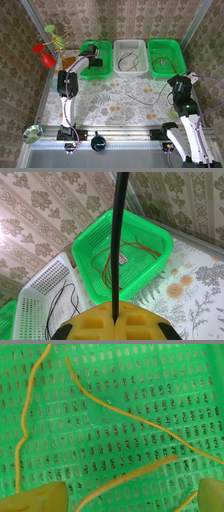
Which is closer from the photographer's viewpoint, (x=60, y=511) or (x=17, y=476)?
(x=60, y=511)

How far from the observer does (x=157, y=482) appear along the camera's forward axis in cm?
15.8

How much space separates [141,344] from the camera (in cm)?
15.9

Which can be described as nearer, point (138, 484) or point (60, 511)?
point (60, 511)

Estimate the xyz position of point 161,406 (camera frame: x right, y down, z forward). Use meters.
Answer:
(0.037, -0.017, 0.158)

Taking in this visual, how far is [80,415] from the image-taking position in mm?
161

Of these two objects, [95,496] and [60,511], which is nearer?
[60,511]

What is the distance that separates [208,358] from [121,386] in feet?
0.236

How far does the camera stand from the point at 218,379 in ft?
0.507

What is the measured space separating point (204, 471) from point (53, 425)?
11.7 centimetres

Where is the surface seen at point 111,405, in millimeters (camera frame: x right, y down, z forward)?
(0, -17, 160)

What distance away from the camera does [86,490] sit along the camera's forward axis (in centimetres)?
16.0

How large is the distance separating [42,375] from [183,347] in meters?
0.110

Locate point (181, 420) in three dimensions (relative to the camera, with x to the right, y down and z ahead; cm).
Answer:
(5.2, -0.6, 15.7)

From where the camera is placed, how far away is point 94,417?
0.526ft

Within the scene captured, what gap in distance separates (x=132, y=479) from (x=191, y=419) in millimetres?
63

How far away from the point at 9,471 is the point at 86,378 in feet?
0.289

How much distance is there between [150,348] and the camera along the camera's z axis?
159mm

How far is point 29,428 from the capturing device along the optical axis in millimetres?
163

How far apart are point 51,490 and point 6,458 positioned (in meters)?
0.094

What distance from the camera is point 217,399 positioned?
156mm
